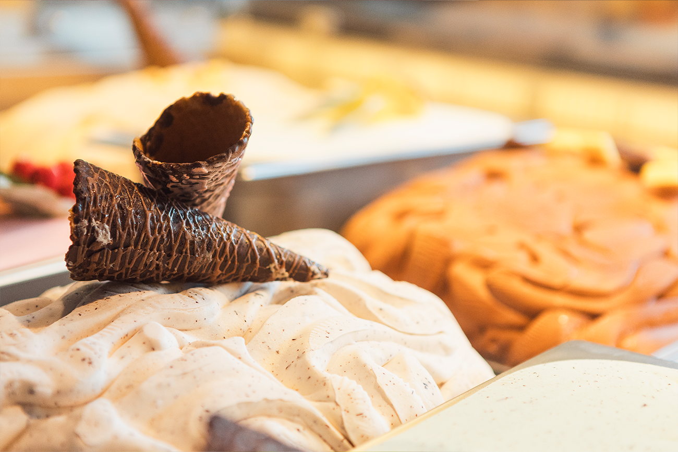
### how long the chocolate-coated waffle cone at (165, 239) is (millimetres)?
113 mm

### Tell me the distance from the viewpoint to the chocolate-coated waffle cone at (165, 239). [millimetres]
407 mm

